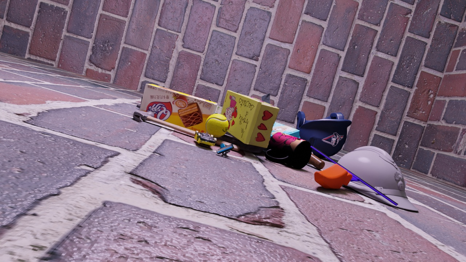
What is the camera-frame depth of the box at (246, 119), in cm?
96.9
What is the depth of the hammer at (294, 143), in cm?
113.9
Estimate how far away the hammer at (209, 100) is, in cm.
143.9
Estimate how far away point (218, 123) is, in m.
0.898
